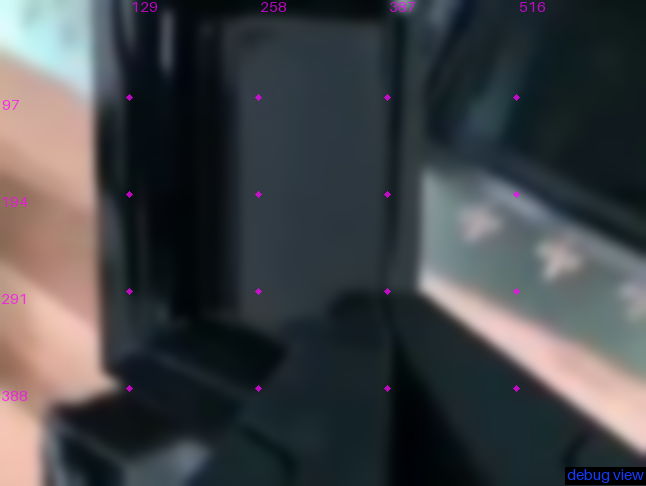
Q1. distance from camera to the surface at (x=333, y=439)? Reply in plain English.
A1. From where the picture was taken, the surface at (x=333, y=439) is about 2.9 inches away.

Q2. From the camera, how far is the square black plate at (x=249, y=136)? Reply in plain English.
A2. The camera's distance to the square black plate at (x=249, y=136) comes out to 5.1 inches.

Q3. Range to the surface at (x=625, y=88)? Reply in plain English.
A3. The z-distance from the camera to the surface at (x=625, y=88) is 6.4 inches.

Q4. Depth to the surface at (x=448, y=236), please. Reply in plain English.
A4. The camera's distance to the surface at (x=448, y=236) comes out to 7.4 inches.

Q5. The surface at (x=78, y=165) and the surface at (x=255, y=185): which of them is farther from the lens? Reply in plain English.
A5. Of the surface at (x=78, y=165) and the surface at (x=255, y=185), the camera is farther from the surface at (x=78, y=165).

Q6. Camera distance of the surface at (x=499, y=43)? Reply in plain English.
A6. The camera's distance to the surface at (x=499, y=43) comes out to 6.8 inches.

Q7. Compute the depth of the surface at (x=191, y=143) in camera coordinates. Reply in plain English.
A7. The surface at (x=191, y=143) sits 5.1 inches from the camera.

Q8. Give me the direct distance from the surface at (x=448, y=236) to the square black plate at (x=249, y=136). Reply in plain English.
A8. Measured point to point, the surface at (x=448, y=236) and the square black plate at (x=249, y=136) are 2.7 inches apart.

